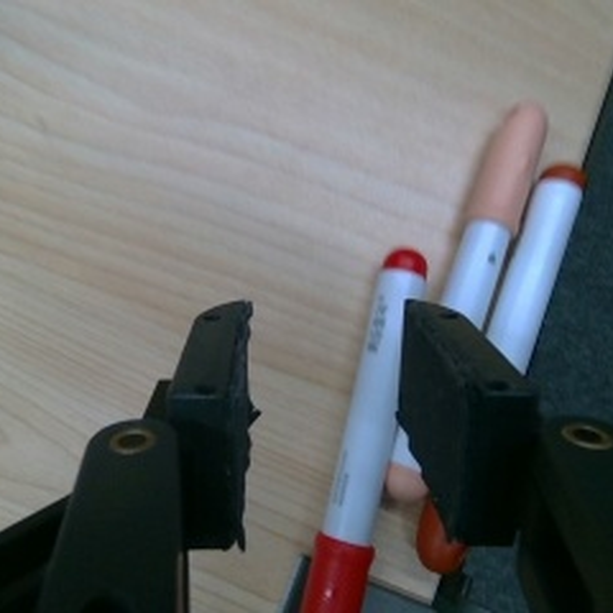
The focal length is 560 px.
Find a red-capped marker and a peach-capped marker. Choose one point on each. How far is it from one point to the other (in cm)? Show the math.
Red-capped marker: at (381, 384), depth ≈ 16.7 cm
Peach-capped marker: at (509, 164), depth ≈ 17.9 cm
Difference in the image plane ≈ 8.2 cm
Depth difference = 17.9 - 16.7 = 1.2 cm
Distance = √(difference in the image plane² + depth difference²) = √(8.2² + 1.2²) = 8.3 cm
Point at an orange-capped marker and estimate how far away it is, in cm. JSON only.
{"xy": [542, 241], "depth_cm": 17.5}
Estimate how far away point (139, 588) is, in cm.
4.8
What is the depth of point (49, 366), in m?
0.180
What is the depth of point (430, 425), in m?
0.083
